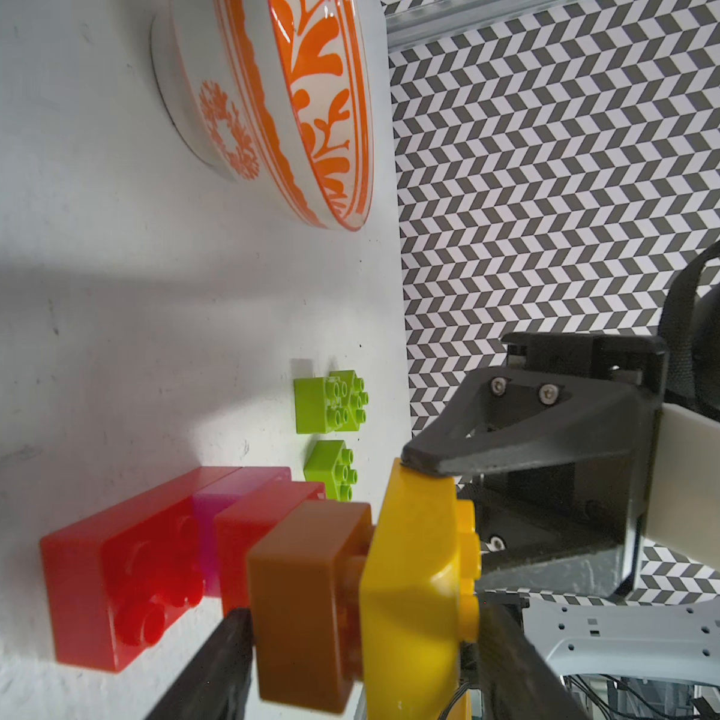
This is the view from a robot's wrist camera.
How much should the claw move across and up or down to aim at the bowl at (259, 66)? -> left by 2.4 centimetres, up by 11.2 centimetres
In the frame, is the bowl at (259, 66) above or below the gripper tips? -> above
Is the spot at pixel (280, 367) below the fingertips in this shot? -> no
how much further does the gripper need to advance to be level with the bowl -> about 7.4 centimetres
